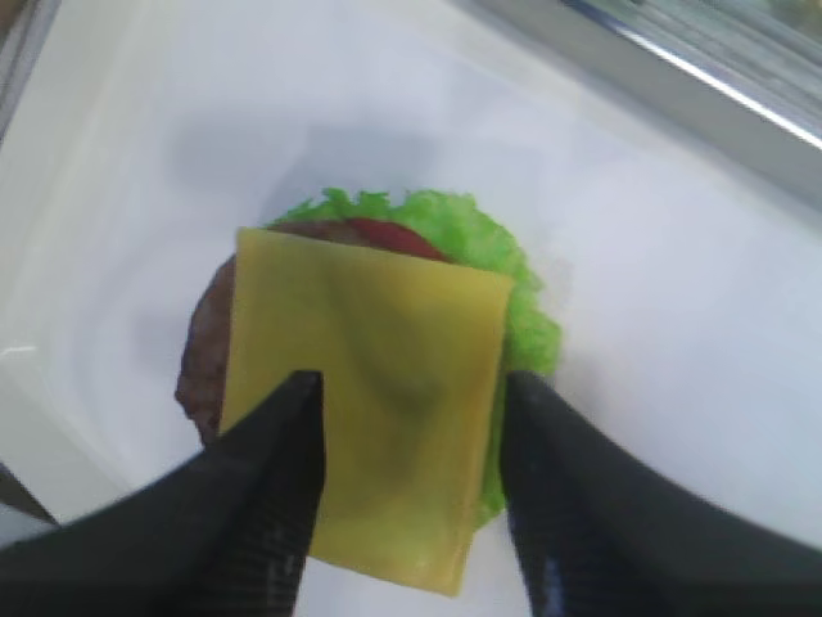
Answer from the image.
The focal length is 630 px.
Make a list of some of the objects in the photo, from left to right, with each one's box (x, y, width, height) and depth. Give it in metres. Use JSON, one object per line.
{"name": "brown burger patty", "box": [175, 220, 273, 223], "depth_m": 0.199}
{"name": "green lettuce leaf", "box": [276, 188, 284, 338], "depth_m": 0.185}

